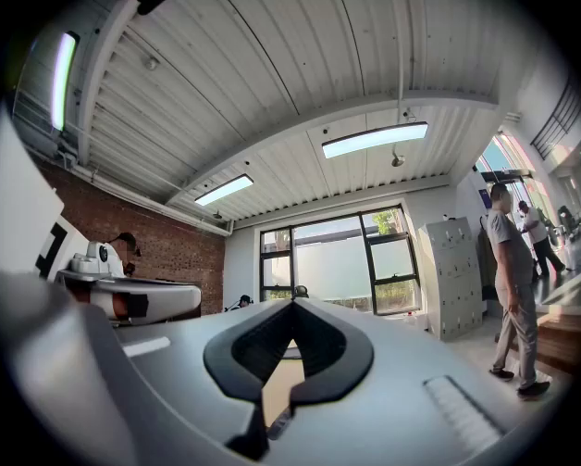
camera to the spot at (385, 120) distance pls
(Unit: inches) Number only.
45.6
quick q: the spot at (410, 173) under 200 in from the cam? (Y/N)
Y.
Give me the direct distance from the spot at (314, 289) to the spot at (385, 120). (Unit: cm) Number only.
311.1
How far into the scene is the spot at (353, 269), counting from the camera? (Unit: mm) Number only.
2635
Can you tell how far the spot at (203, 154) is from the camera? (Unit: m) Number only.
1.571
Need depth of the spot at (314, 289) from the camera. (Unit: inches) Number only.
112.9
